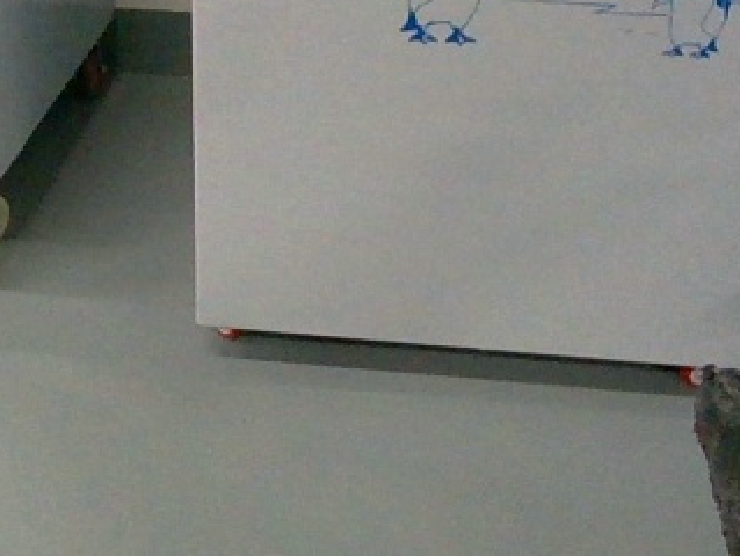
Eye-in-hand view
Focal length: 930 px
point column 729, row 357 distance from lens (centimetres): 81.9
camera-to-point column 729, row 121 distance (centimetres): 68.6
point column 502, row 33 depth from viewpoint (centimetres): 64.7
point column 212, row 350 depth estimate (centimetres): 86.8
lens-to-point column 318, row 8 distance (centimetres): 63.2
